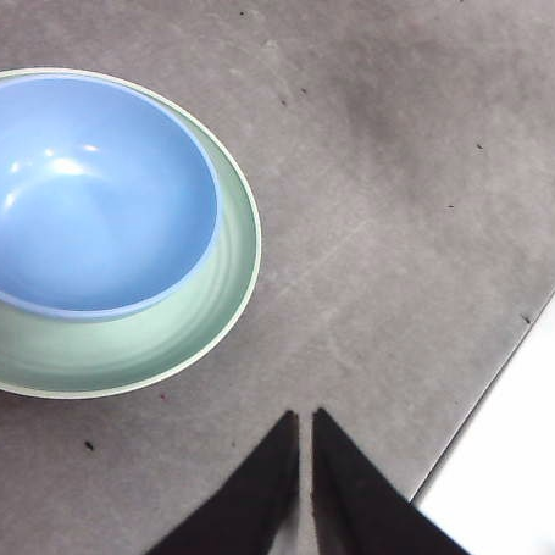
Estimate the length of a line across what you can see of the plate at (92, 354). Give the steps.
Actual size ≈ 15.9 cm
Edge pixels: (84, 71), (84, 398)
Size in the image = 398 - 71 = 327 px
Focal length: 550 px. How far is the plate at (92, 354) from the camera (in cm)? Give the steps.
Depth = focal length * actual size / size in the image = 550 * 15.9 / 327 = 26.7 cm
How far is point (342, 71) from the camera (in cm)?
46.1
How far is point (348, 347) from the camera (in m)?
0.36
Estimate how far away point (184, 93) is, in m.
0.39
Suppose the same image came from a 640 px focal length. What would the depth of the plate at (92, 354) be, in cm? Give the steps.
Depth = focal length * actual size / size in the image = 640 * 15.9 / 327 = 31.1 cm
